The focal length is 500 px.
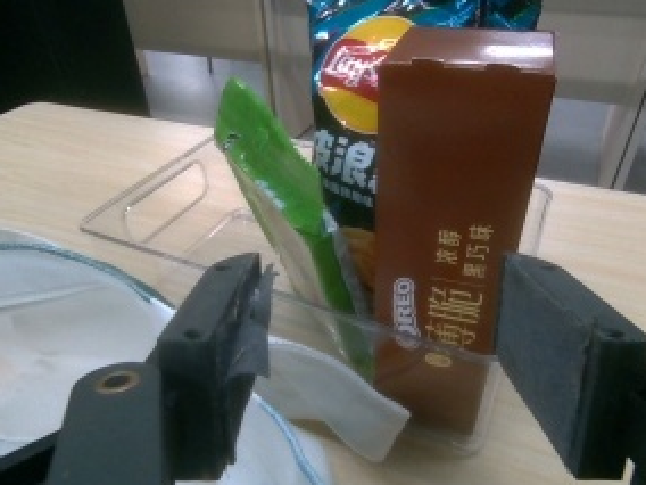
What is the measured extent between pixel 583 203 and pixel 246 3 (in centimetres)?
150.9

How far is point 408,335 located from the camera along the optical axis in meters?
0.213

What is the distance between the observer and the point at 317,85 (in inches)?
10.20

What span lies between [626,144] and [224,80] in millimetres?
1869

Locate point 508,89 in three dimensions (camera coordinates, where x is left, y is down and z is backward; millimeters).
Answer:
(-55, -45, -145)

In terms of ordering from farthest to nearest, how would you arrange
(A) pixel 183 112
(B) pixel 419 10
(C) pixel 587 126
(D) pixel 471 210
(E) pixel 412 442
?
(A) pixel 183 112, (C) pixel 587 126, (E) pixel 412 442, (B) pixel 419 10, (D) pixel 471 210

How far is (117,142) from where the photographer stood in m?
0.586

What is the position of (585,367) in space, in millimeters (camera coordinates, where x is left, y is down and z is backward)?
(-38, 18, -70)

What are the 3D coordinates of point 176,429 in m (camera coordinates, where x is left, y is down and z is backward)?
(0.020, 0.025, -0.067)

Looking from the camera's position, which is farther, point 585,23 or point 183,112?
point 183,112

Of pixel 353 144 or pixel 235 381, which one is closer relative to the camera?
pixel 235 381

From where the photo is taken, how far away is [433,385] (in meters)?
0.231

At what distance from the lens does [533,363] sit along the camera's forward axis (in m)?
0.084

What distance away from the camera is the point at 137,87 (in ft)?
4.877

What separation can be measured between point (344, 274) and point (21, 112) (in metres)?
0.638

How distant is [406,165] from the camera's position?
171 millimetres

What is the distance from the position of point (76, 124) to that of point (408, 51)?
1.931 feet

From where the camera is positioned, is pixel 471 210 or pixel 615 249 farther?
pixel 615 249

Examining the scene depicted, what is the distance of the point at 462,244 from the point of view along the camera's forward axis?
18.2 cm

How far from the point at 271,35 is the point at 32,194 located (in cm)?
135.1

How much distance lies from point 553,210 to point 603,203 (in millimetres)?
48

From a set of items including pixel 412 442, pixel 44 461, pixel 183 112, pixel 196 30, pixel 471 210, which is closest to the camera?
pixel 44 461

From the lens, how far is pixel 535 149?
0.153 m
